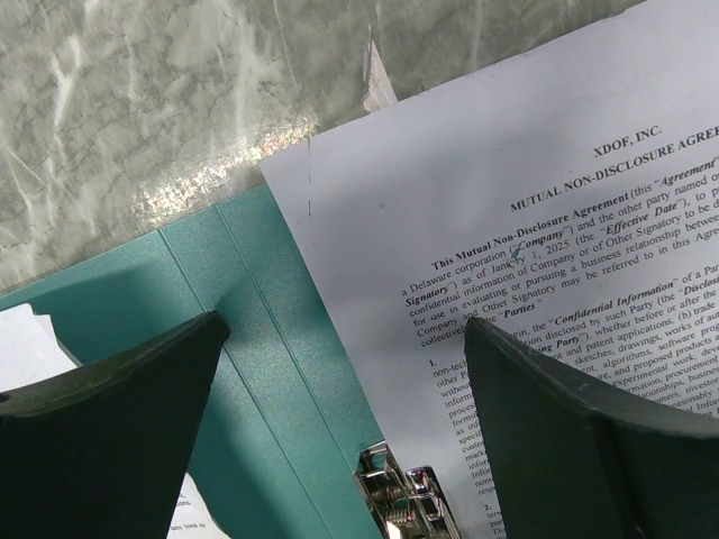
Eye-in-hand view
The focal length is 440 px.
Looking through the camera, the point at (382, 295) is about 14.8 centimeters away.
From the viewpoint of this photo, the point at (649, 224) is 13.9 centimeters away.
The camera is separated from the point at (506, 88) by 12.7 centimeters.
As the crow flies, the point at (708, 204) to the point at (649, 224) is 1.8 centimeters.
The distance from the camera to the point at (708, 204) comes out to 13.7 centimeters.
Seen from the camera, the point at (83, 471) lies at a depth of 7.6 centimeters.
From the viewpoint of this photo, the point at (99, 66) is 12.7 centimeters away.
